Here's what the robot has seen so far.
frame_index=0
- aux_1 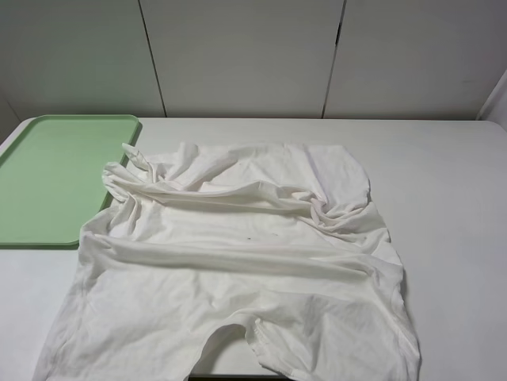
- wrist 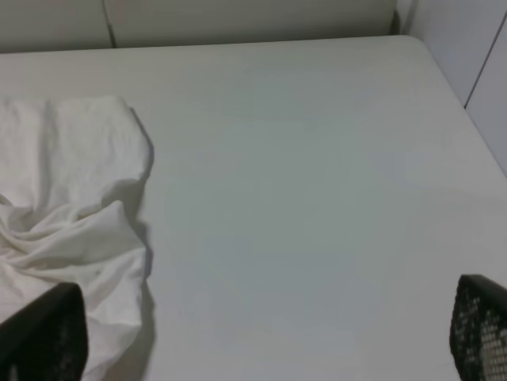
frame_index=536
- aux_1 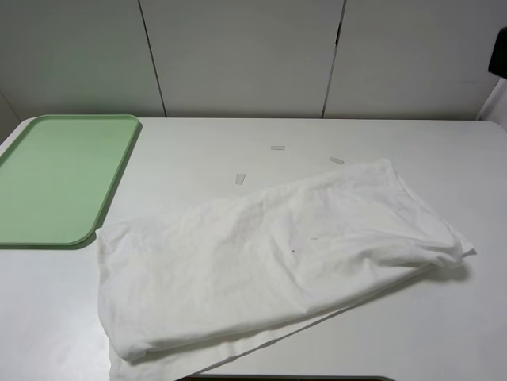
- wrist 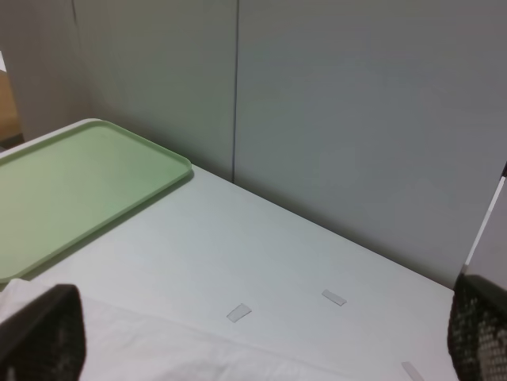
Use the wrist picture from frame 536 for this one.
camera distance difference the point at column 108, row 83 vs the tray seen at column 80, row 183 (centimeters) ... 12.9
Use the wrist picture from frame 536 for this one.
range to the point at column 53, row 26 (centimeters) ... 87.9
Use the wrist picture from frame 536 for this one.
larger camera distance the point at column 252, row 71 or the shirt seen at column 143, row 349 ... point at column 252, row 71
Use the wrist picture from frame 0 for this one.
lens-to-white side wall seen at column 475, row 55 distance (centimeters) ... 52.8
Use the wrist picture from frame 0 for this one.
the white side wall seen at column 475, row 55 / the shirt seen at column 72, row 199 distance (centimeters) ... 44.7
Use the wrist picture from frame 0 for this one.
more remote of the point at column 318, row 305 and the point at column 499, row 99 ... point at column 499, row 99
